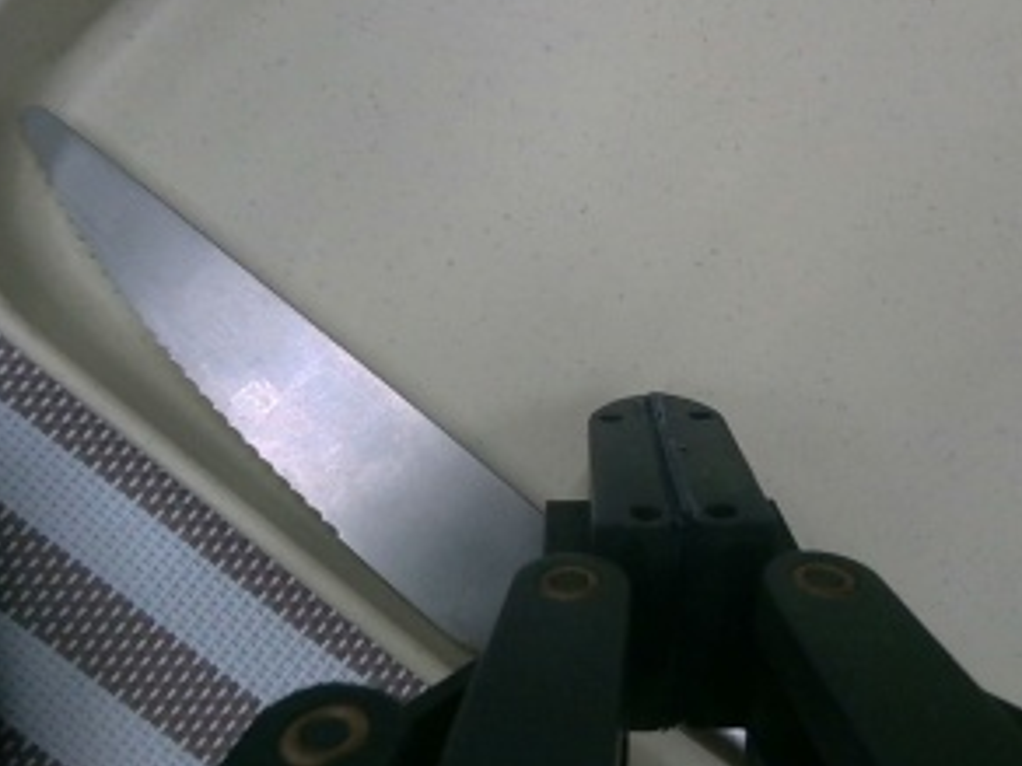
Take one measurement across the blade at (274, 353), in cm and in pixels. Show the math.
Physical size ≈ 1.8 cm
Endpoints: (224, 414), (302, 320)
Apparent size = √((302 - 224)² + (414 - 320)²) = 122 px
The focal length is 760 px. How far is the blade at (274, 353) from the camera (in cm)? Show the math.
Depth = focal length · physical size / apparent size = 760 · 1.8 / 122 = 11.2 cm
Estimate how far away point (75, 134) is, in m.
0.114
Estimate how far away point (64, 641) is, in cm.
11.1
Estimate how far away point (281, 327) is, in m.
0.115
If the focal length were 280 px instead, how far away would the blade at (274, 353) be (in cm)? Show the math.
Depth = focal length · physical size / apparent size = 280 · 1.8 / 122 = 4.1 cm
